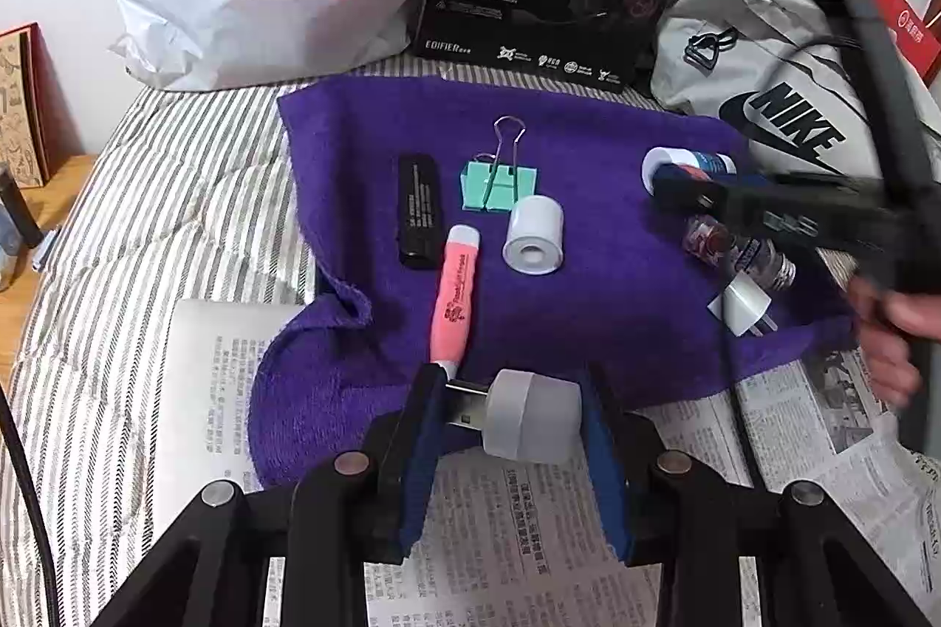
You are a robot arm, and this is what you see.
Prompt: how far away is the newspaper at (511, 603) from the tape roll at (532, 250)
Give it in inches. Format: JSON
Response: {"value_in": 6.6}

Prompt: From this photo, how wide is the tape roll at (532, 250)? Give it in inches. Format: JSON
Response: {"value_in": 1.1}

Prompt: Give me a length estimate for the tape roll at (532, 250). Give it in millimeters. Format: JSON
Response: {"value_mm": 42}

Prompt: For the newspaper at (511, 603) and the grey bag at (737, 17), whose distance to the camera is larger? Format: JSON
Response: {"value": "grey bag"}

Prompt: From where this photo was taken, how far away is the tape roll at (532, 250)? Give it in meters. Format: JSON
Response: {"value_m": 0.233}

